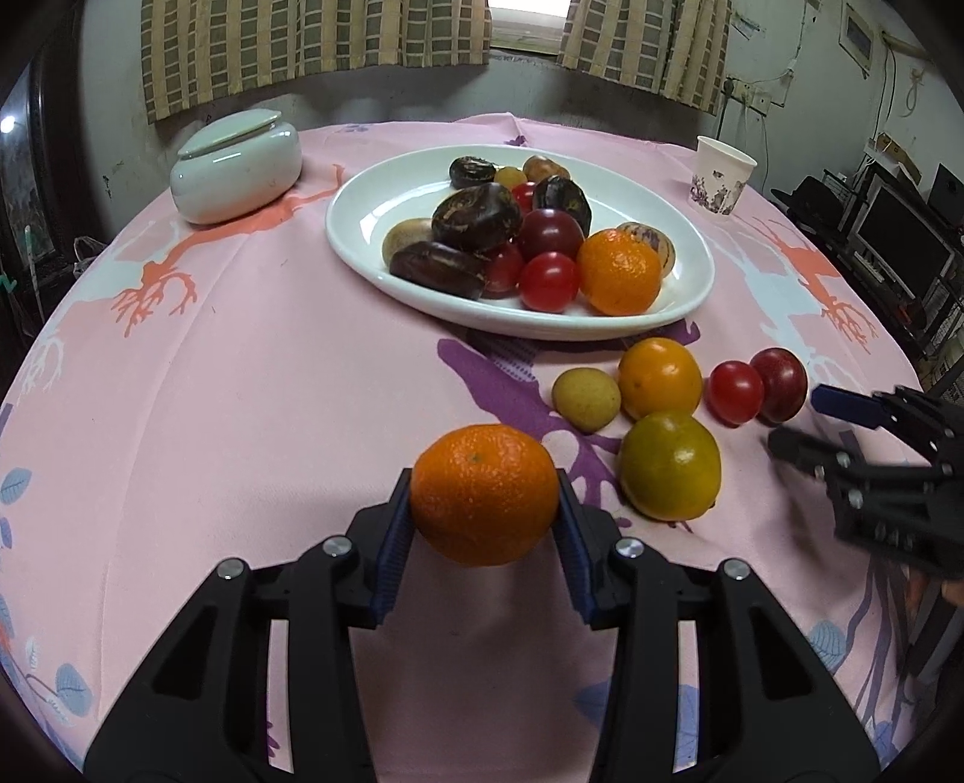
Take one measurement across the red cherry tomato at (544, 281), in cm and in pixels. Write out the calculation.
Physical size ≈ 2.9 cm
Endpoints: (519, 279), (578, 284)
Apparent size = √((578 − 519)² + (284 − 279)²) = 59 px
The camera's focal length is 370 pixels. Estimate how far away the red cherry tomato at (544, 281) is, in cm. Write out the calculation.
Depth = focal length × physical size ÷ apparent size = 370 × 2.9 ÷ 59 = 18.2 cm
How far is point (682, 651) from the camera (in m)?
0.093
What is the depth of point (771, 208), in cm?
38.8
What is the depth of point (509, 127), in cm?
41.2
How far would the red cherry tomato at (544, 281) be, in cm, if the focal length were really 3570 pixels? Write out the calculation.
Depth = focal length × physical size ÷ apparent size = 3570 × 2.9 ÷ 59 = 175.5 cm
